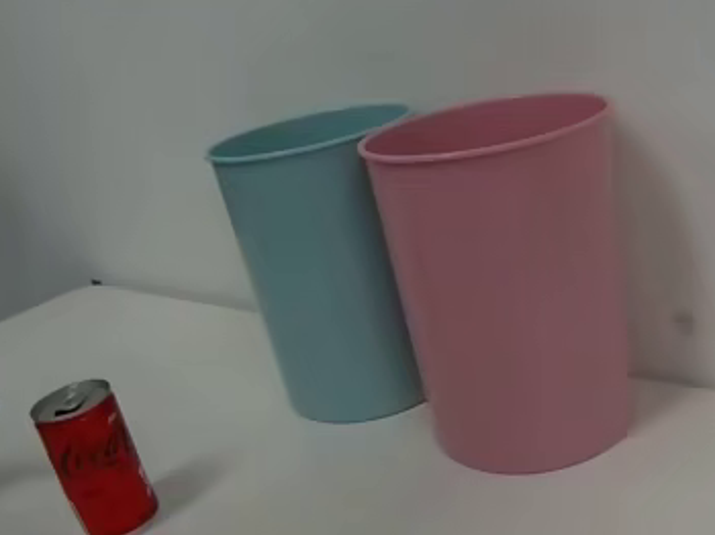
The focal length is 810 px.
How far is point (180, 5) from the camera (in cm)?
76.9
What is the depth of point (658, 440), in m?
0.556
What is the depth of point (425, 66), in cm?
63.5
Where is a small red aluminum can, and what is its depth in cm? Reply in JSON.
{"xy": [92, 462], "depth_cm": 53.6}
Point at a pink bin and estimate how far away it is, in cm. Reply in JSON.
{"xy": [509, 282], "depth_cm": 48.0}
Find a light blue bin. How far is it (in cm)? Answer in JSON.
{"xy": [321, 262], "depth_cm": 58.5}
